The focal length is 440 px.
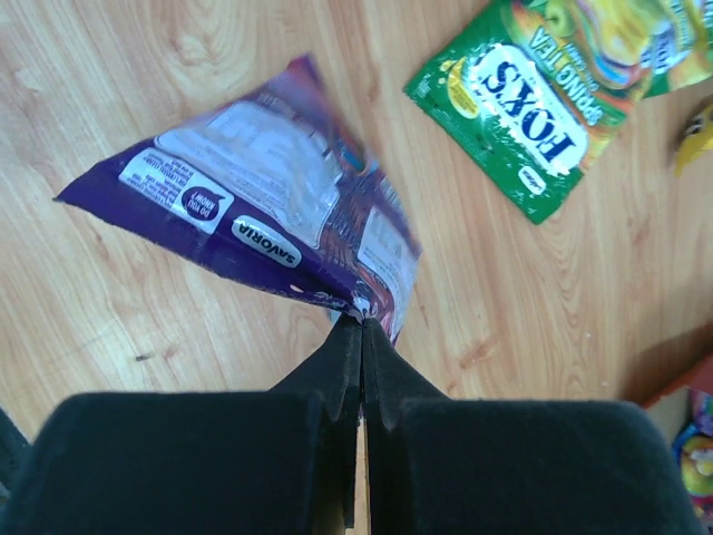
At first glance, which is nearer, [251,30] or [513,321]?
[251,30]

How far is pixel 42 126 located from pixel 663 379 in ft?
1.79

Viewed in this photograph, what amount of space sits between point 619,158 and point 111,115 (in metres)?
0.35

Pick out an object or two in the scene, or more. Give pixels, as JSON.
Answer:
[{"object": "purple packet", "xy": [269, 213]}]

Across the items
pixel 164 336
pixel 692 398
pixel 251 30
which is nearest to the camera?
pixel 251 30

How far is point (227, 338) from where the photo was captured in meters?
0.27

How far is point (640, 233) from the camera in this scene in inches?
14.48

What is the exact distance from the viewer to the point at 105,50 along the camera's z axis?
0.21m

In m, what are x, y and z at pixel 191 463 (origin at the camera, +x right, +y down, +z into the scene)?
(-0.013, 0.014, 0.032)

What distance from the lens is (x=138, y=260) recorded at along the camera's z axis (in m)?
0.24

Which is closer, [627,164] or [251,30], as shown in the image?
[251,30]

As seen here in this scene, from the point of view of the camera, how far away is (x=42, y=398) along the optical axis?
24.0 cm

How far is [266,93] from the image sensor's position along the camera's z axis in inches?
8.63

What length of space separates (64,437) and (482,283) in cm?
31.3

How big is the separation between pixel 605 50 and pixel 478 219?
127 millimetres

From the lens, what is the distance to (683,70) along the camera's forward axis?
31.2 centimetres

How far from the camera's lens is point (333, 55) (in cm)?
24.4

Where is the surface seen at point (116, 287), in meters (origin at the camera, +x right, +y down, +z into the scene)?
(-0.136, 0.009, 0.238)
